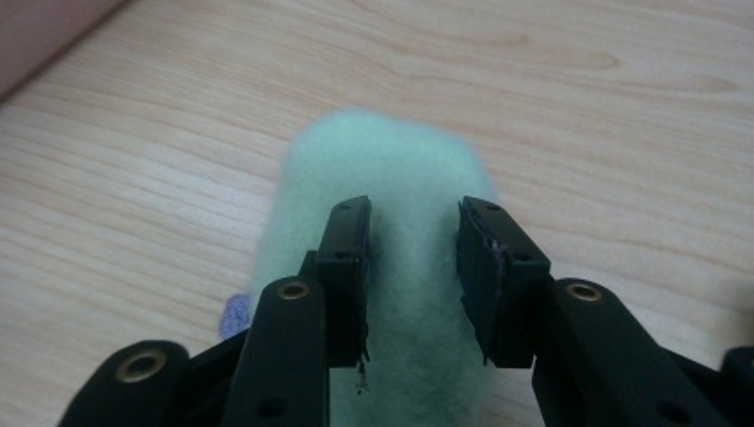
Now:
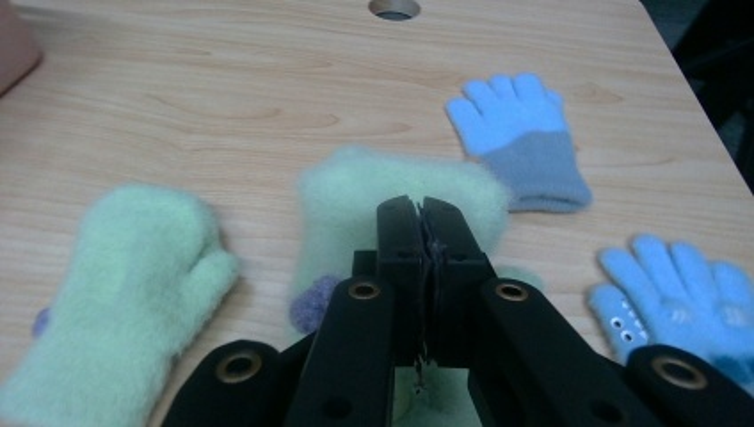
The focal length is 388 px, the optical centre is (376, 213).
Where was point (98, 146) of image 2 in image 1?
[282, 55]
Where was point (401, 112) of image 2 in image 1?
[713, 62]
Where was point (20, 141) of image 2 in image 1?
[183, 36]
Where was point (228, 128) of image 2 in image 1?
[458, 53]
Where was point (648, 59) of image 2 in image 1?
out of view
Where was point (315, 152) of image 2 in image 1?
[595, 104]
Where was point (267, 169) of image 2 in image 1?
[527, 120]
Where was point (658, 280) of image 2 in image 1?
out of view
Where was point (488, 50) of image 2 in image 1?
out of view
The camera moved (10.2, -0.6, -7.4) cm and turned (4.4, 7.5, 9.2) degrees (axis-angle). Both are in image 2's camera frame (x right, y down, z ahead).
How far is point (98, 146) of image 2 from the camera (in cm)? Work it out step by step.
Same point in image 1: (282, 55)
Lens distortion: small
Corrected for the turn = (282, 55) rotated by (-4.4, -7.5, -9.2) degrees = (207, 104)
Disparity in x = 207 - 98 = 109 px
Pixels from centre = 207 - 376 = -169 px
Depth = (focal length × move right - pixels from centre × move ahead) / disparity = (388 × 10.2 - (-169) × (-7.4)) / 109 = (3957.6 - 1250.6) / 109 = 2707 / 109 = 24.8 cm
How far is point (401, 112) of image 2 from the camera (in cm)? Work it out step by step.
Same point in image 1: (713, 62)
Lens distortion: small
Corrected for the turn = (713, 62) rotated by (-4.4, -7.5, -9.2) degrees = (603, 66)
Disparity in x = 603 - 401 = 202 px
Pixels from centre = 603 - 376 = 227 px
Depth = (focal length × move right - pixels from centre × move ahead) / disparity = (388 × 10.2 - 227 × (-7.4)) / 202 = (3957.6 - (-1679.8)) / 202 = 5637.4 / 202 = 27.9 cm
